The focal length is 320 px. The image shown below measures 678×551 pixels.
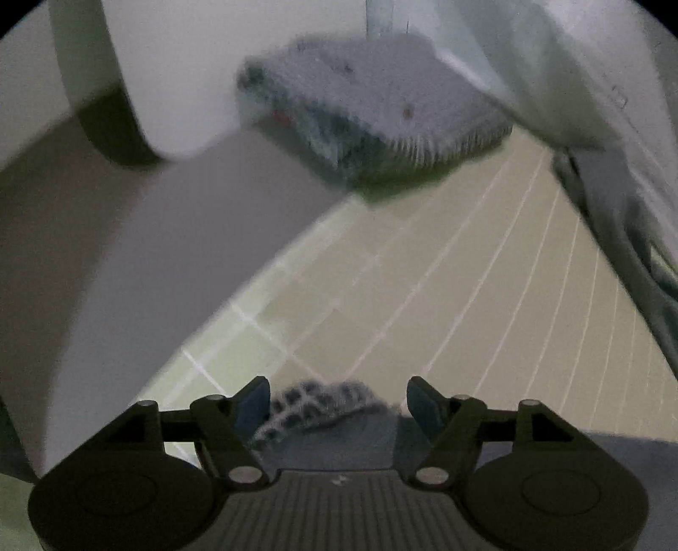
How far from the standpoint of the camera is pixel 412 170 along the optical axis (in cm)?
25.8

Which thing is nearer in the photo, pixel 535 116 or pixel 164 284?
pixel 164 284

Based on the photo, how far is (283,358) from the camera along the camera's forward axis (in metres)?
0.205

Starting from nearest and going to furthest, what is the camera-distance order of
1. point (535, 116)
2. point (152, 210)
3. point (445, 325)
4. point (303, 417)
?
point (303, 417) < point (445, 325) < point (152, 210) < point (535, 116)

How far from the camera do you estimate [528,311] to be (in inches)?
9.22

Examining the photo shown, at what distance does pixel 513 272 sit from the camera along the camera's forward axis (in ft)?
0.824

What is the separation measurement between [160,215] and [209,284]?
0.345 feet

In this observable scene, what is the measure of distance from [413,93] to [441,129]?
0.197 ft

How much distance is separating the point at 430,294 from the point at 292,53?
30.8cm

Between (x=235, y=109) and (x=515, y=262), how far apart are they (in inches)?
13.70

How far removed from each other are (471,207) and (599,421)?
23.8cm

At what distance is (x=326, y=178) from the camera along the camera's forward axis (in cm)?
28.9

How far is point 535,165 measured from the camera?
341 millimetres

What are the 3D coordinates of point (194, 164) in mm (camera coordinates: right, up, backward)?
(-157, 158, -297)

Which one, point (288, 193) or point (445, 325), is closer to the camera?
point (445, 325)

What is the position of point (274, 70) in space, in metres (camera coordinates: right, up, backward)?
(-0.064, 0.243, -0.253)

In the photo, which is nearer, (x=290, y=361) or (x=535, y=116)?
(x=290, y=361)

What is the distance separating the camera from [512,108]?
36.6 centimetres

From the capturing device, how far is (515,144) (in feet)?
1.182

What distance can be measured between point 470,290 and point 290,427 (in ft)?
0.556

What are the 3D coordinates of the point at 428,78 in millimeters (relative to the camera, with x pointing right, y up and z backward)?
(108, 271, -291)

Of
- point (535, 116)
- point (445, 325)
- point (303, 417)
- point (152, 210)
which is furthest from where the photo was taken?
point (535, 116)

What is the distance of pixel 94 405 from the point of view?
0.176m
